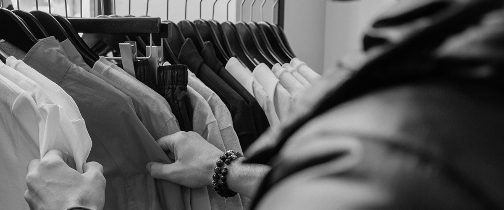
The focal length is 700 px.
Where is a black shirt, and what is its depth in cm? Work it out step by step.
Position in the image: (222, 93)
Opposite edges: (183, 44), (255, 140)
Size in the image = √((255 − 183)² + (140 − 44)²) = 120 px
True size ≈ 25.4 cm
Distance = focal length × true size / size in the image = 700 × 25.4 / 120 = 148.2 cm
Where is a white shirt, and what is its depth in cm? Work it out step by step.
Position in the image: (65, 112)
Opposite edges: (11, 57), (89, 151)
Size in the image = √((89 − 11)² + (151 − 57)²) = 122 px
True size ≈ 21.2 cm
Distance = focal length × true size / size in the image = 700 × 21.2 / 122 = 121.6 cm
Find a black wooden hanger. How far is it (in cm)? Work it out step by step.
Position in the image: (62, 34)
Opposite edges: (34, 10), (95, 62)
Size in the image = √((95 − 34)² + (62 − 10)²) = 80 px
True size ≈ 16.8 cm
Distance = focal length × true size / size in the image = 700 × 16.8 / 80 = 147.0 cm
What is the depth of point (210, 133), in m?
1.395
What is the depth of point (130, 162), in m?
1.290
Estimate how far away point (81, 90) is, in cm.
129.8
